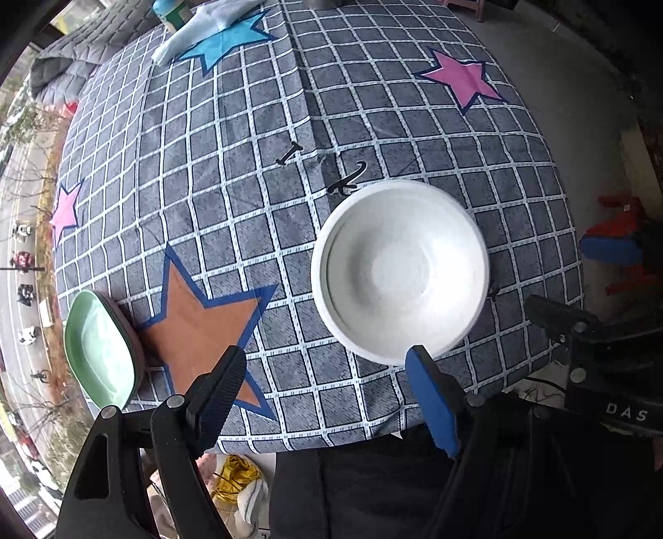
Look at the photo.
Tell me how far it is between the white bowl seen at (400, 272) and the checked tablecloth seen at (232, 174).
~7.2 inches
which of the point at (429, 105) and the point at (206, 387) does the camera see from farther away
the point at (429, 105)
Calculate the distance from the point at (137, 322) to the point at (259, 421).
~6.9 inches
